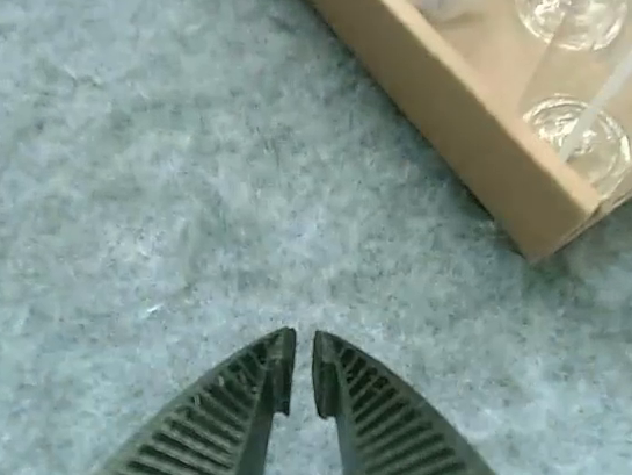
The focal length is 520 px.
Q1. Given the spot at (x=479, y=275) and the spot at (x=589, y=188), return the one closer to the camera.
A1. the spot at (x=589, y=188)

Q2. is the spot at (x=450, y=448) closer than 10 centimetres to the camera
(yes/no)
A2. yes

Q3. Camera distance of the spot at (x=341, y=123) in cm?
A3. approx. 17.3 centimetres

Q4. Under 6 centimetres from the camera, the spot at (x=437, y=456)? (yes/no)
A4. no

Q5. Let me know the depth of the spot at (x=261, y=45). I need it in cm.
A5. approx. 18.3 centimetres

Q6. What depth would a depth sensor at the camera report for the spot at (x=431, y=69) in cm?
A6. approx. 13.7 centimetres

